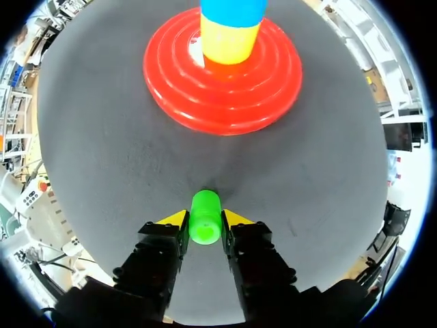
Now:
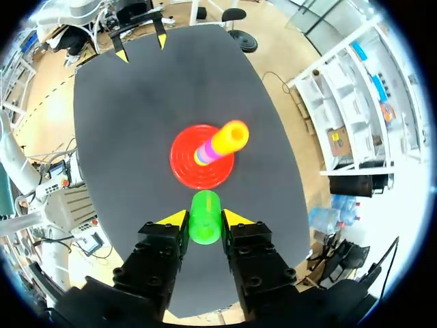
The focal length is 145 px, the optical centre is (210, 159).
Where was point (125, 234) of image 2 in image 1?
[105, 254]
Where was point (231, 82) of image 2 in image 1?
out of view
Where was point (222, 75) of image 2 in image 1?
out of view
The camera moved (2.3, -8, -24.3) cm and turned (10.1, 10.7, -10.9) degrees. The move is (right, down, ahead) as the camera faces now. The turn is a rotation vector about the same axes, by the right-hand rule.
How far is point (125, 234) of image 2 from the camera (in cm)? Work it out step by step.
Same point in image 1: (105, 254)
Lens distortion: too large to triangulate
Estimated depth ≈ 33.3 cm
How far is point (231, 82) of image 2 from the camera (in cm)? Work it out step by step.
Same point in image 1: out of view, so can't triangulate
Estimated depth ≈ 42.4 cm
